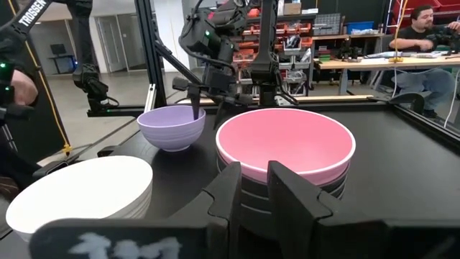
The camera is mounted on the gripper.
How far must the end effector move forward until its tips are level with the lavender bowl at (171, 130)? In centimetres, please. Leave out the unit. 32.7
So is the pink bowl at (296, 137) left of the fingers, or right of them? right
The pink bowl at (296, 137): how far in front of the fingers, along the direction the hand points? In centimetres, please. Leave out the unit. 19.7
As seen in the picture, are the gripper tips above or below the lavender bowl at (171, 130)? below
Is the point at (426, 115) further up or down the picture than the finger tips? up
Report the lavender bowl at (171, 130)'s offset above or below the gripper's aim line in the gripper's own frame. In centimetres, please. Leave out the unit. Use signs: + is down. 10.1
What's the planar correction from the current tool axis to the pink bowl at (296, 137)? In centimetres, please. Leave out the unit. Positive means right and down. 7.8, 6.2
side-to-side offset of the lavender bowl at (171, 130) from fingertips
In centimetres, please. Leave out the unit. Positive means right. -12.6
